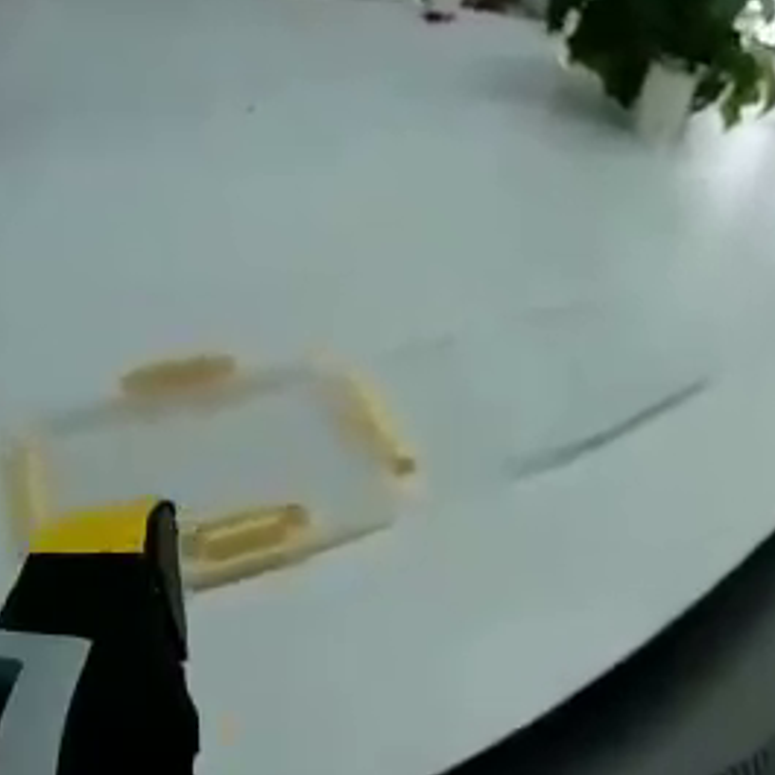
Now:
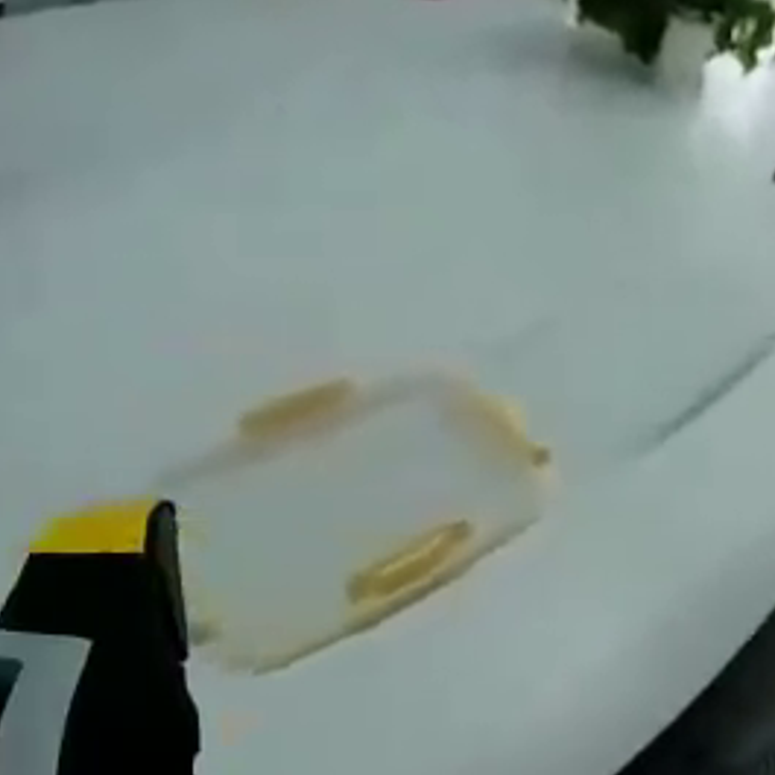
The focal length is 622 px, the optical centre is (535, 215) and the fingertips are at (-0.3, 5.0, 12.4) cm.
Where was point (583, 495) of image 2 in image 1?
[447, 508]
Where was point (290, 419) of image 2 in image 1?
[174, 386]
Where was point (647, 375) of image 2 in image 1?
[546, 405]
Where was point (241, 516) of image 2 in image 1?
[113, 465]
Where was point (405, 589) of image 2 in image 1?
[238, 559]
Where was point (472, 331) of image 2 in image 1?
[373, 337]
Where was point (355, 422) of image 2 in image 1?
[240, 400]
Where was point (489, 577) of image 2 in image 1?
[329, 569]
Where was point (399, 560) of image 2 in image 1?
[227, 527]
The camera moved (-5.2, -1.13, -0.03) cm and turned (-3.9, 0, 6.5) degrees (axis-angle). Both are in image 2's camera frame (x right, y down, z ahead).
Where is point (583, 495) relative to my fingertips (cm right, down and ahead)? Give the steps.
Same point in image 1: (447, 508)
Lens distortion: too large to triangulate
Depth ≈ 28.9 cm
Right of the camera ≈ 2.4 cm
Down from the camera ≈ 14.1 cm
From the fingertips = (right, down, depth) - fingertips = (2.4, 14.1, 28.9) - (-0.3, 5.0, 12.4) = (2.7, 9.1, 16.5) cm
Would closing now pinch that exact spot? no
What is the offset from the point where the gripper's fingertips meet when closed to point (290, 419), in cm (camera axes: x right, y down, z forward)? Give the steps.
Same point in image 1: (174, 386)
Lens distortion: too large to triangulate
Depth ≈ 27.4 cm
Right of the camera ≈ -11.9 cm
Down from the camera ≈ 9.9 cm
From the fingertips = (right, down, depth) - fingertips = (-11.9, 9.9, 27.4) - (-0.3, 5.0, 12.4) = (-11.6, 4.9, 15.0) cm
Would closing now pinch that exact spot? no
